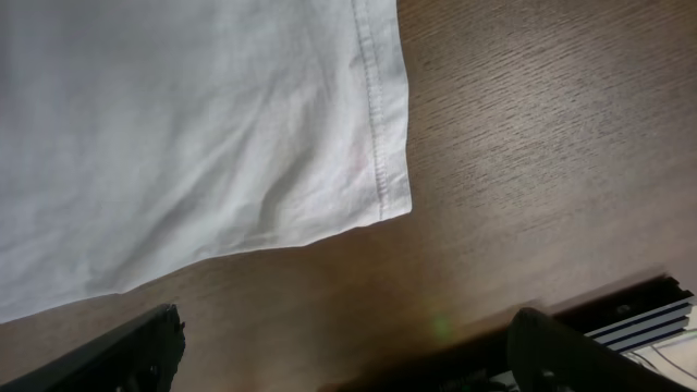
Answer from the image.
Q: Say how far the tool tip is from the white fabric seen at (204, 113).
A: around 13.4 centimetres
